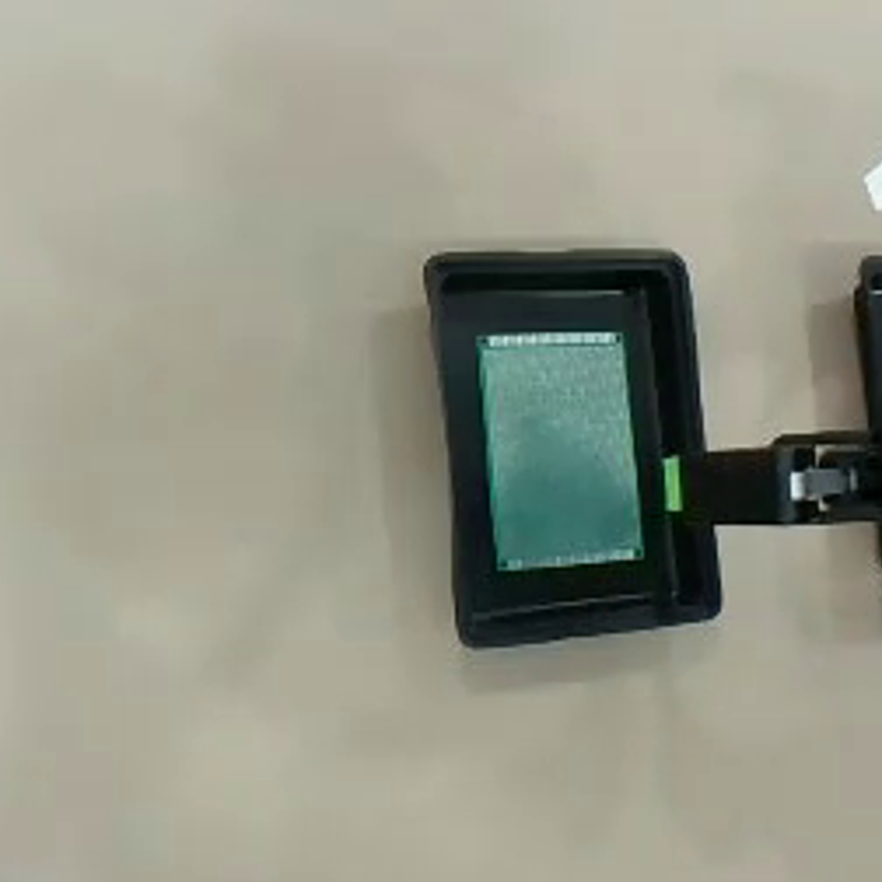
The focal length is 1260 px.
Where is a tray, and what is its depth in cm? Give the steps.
Position in the image: (568, 586)
Endpoints: (448, 452), (703, 430)
Size in pixels = √((703 − 448)² + (452 − 430)²) = 256 px
True size ≈ 12.9 cm
Depth = focal length × true size / size in pixels = 1260 × 12.9 / 256 = 63.5 cm
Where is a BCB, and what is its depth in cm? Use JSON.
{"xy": [561, 439], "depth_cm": 63.9}
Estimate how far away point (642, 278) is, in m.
0.636
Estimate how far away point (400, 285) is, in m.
0.611
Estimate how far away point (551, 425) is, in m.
0.637
